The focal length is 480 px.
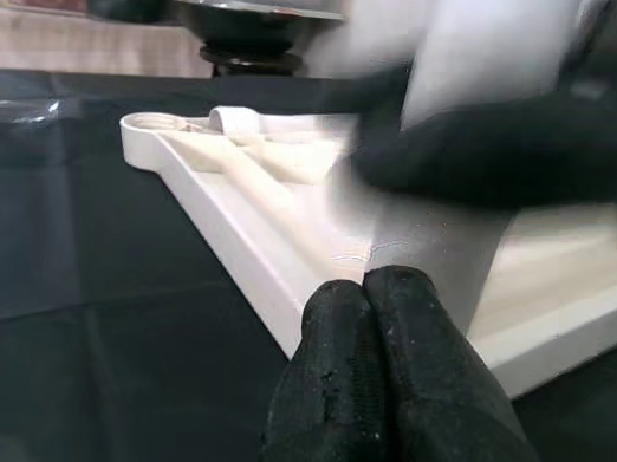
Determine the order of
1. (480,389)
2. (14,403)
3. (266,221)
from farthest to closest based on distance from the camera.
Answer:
(266,221), (14,403), (480,389)

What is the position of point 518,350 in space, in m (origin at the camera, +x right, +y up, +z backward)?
(0.085, -0.049, -0.191)

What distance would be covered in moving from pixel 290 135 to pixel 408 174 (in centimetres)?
34.0

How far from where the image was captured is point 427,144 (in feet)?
0.301

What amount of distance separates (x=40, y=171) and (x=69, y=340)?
0.203 metres

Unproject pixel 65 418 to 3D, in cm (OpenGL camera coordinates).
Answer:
(-9.1, -7.1, -18.6)

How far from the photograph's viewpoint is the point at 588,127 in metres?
0.093

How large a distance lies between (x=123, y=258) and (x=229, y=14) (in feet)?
2.753

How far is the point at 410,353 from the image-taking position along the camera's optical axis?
0.065 metres

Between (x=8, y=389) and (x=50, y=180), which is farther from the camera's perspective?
(x=50, y=180)

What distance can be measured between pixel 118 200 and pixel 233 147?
0.309 ft

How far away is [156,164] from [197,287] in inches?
5.99

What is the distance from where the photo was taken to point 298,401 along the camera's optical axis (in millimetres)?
63

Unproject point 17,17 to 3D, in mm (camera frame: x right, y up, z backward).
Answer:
(-613, 451, -1068)

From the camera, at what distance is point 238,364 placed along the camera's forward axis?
220mm

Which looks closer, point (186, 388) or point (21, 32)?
point (186, 388)

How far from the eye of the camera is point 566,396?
0.716ft

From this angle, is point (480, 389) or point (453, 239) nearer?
point (480, 389)

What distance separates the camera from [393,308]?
0.076 meters

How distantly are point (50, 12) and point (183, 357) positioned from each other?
114.9 cm

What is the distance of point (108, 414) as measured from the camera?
190mm

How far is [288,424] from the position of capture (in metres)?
0.061

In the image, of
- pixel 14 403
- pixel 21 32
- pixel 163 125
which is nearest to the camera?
pixel 14 403
